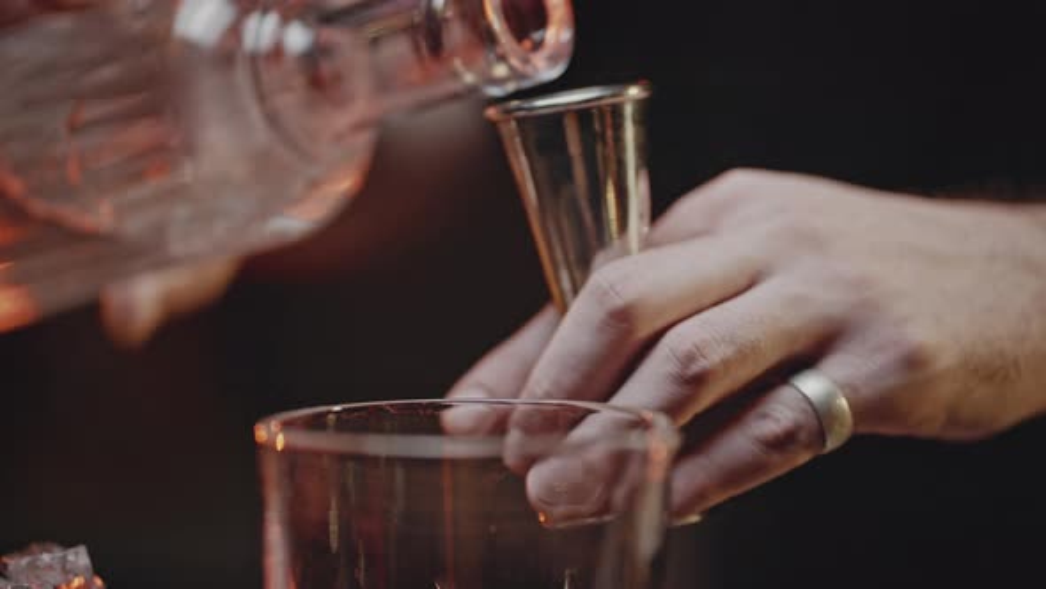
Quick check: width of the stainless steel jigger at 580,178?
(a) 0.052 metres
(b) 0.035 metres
(b) 0.035 metres
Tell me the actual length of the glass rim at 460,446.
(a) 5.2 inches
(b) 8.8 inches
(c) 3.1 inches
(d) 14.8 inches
(c) 3.1 inches
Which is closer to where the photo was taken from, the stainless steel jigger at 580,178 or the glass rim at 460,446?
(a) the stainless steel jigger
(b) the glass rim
(b) the glass rim
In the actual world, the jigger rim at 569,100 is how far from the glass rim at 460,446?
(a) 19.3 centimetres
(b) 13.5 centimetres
(b) 13.5 centimetres
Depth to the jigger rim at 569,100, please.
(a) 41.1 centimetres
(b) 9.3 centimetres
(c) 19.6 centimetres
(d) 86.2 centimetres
(a) 41.1 centimetres
